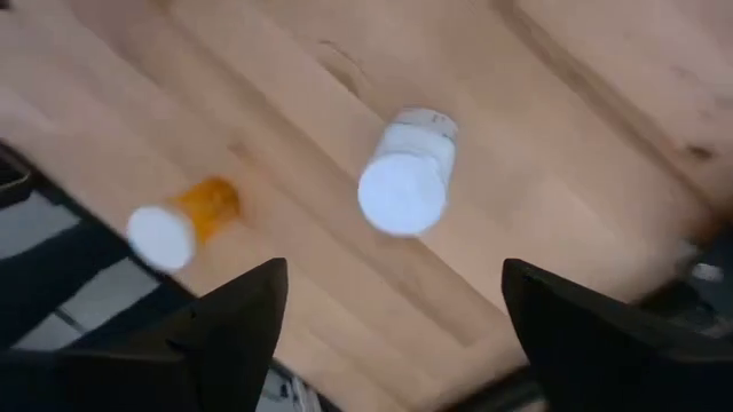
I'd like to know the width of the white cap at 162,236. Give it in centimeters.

4.5 centimeters.

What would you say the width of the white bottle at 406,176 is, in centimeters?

3.3 centimeters.

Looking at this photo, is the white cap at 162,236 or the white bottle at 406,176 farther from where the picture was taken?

The white cap.

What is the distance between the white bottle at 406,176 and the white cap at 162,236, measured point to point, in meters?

0.164 meters.

